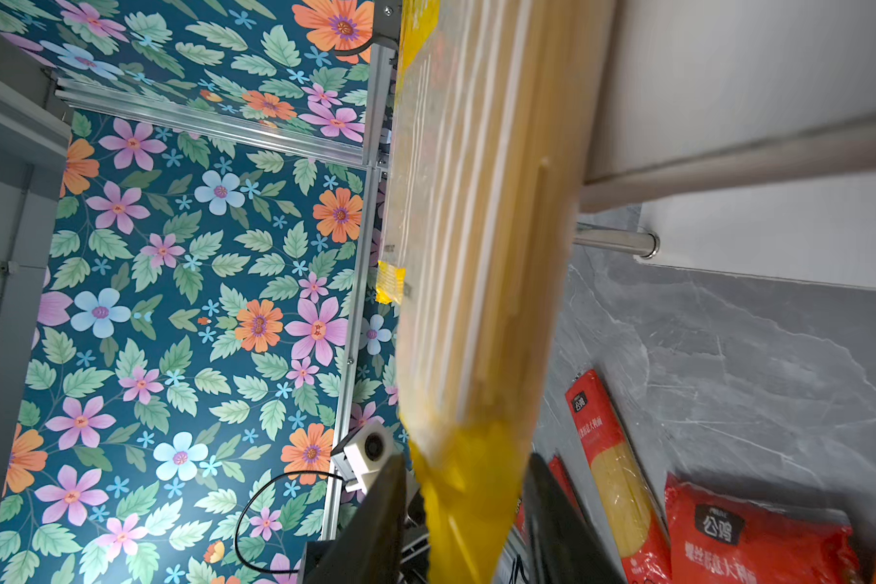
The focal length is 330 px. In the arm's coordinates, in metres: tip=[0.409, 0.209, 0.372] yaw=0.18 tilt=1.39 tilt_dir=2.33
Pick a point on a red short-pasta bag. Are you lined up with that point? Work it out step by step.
Red short-pasta bag: pixel (736, 542)
Going straight down, the gripper lands: right of the picture
Offset right in the picture: about -0.154 m
Offset up in the picture: about -0.047 m
Picture right, in the arm's axes = (cos(yaw), sin(yaw)) = (cos(0.18), sin(0.18)) = (0.984, 0.179)
Picture up, in the arm's axes = (-sin(yaw), cos(yaw)) = (-0.179, 0.984)
Move = offset right * picture right + offset up * picture up = -0.154 * (0.984, 0.179) + (-0.047) * (-0.179, 0.984) = (-0.143, -0.074) m
Goal = tip + move = (0.409, 0.209) + (-0.143, -0.074) = (0.266, 0.135) m
Length of the move = sqrt((-0.143)^2 + (-0.074)^2) = 0.161 m
Lined up (within 0.02 m)? 0.161 >= 0.02, so no
